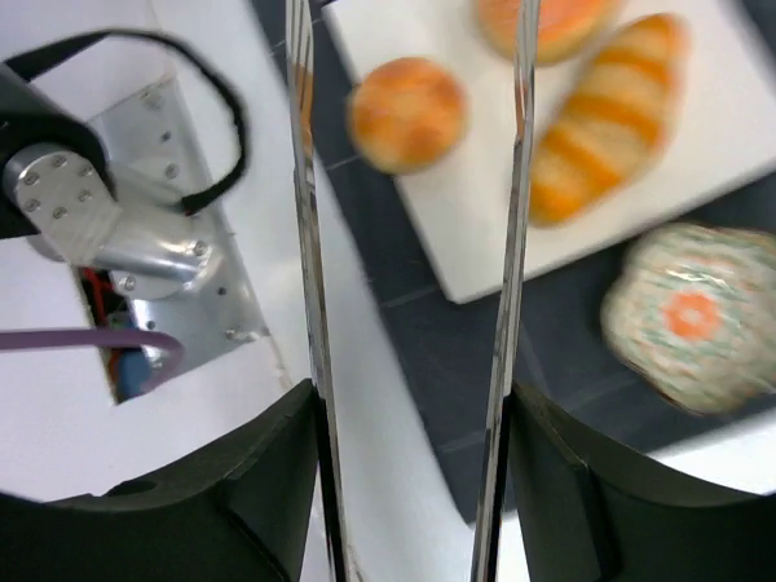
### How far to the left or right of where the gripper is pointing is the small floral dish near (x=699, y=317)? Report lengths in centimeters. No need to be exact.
Right 16 centimeters

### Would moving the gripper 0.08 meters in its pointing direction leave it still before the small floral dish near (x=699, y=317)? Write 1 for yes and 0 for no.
1

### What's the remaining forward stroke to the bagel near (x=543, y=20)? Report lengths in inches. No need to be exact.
9 inches

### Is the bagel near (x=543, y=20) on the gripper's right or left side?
Right

